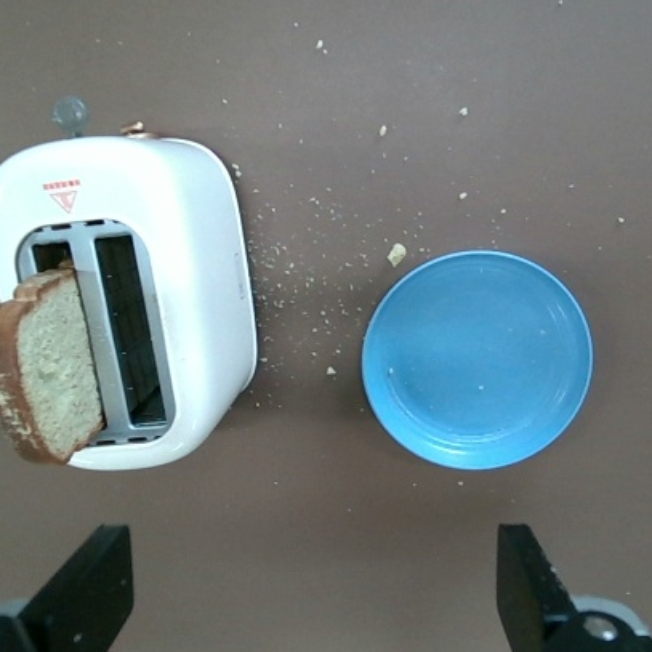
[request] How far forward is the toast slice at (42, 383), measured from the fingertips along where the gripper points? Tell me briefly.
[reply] 0.188 m from the fingertips.
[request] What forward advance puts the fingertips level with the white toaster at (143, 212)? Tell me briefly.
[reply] 0.227 m ahead.
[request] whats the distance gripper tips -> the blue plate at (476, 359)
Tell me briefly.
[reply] 0.408 m.
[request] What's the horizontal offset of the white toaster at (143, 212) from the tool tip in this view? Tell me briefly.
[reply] 0.121 m to the left.
